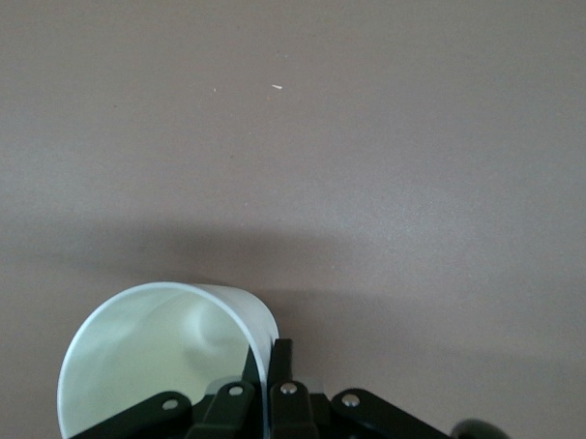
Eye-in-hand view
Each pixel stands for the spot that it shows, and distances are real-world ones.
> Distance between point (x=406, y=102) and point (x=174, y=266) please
0.173 metres
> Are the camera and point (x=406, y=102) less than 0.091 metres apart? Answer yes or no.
No
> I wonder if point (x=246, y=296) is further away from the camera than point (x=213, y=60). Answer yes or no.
No
